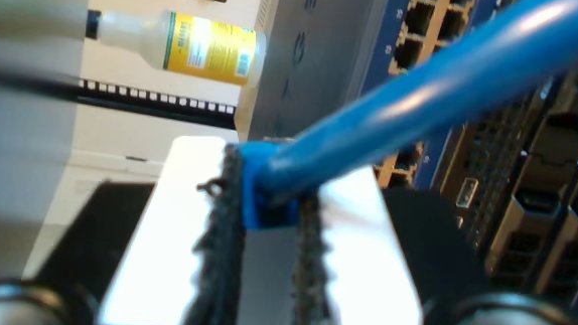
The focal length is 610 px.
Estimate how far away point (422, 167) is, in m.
0.260
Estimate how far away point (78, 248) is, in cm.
7.8
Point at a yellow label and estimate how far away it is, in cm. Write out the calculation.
Location: (210, 49)
Opposite edges: (168, 40), (253, 58)
Size in pixels = sqrt((253 - 168)**2 + (58 - 40)**2) = 87 px
True size ~ 9.7 cm
Distance from the camera = focal length * true size / size in pixels = 610 * 9.7 / 87 = 68.0 cm
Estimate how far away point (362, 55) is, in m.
0.252
